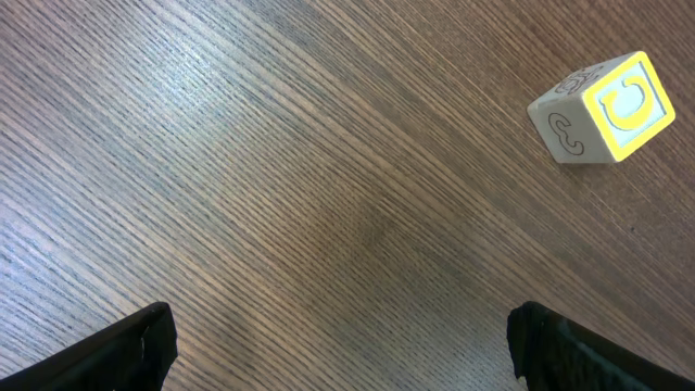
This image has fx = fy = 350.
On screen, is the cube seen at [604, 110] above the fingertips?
Yes.

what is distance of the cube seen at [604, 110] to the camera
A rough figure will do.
Approximately 12 cm.

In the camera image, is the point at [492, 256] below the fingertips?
No.

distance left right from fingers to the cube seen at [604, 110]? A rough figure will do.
Approximately 9 cm to the right.

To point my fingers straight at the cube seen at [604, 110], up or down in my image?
Needs to go up.

